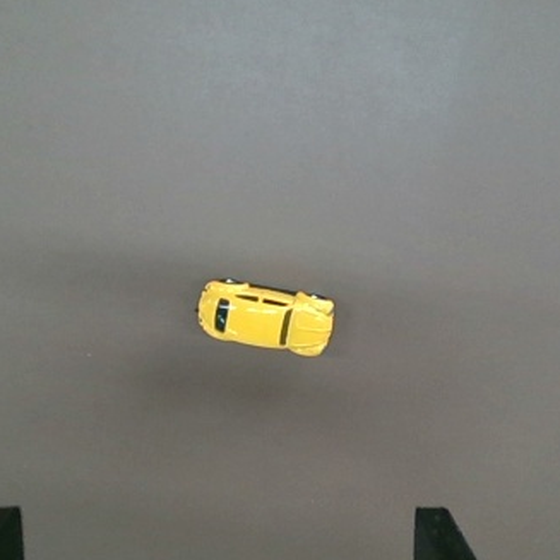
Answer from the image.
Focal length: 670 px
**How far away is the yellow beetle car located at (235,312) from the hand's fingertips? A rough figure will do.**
About 34 cm

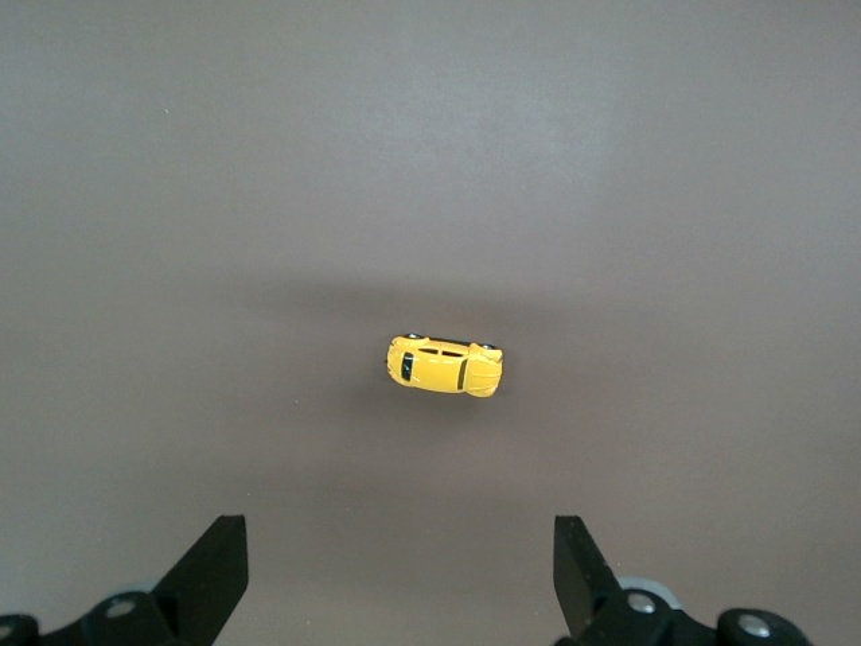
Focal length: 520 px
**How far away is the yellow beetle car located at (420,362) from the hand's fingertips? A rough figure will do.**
About 30 cm

